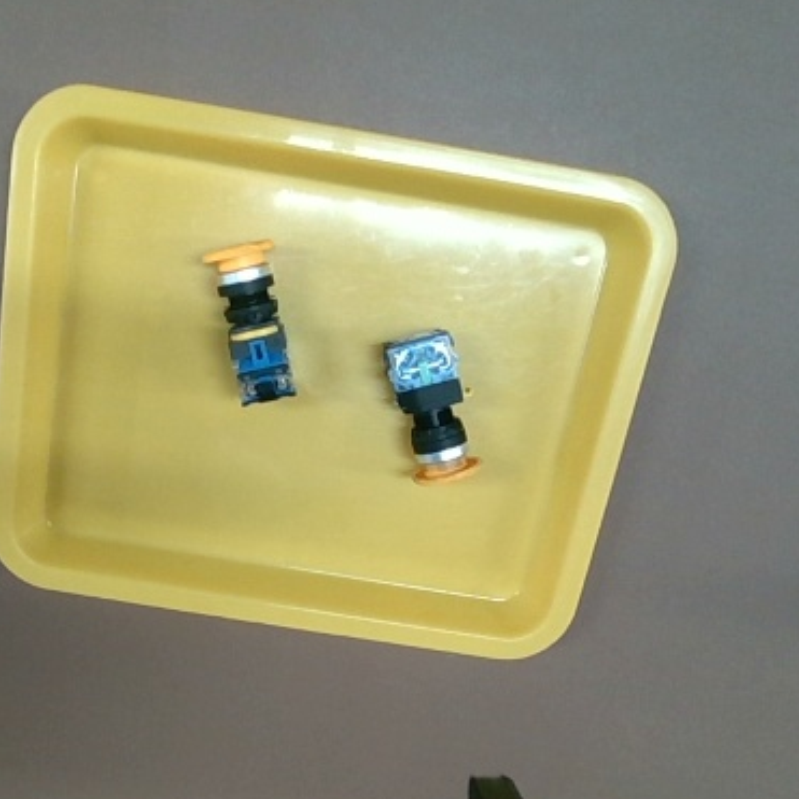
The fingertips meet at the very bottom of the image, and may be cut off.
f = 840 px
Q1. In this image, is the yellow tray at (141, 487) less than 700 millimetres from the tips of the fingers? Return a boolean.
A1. true

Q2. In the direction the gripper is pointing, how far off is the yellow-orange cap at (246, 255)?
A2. 268 millimetres

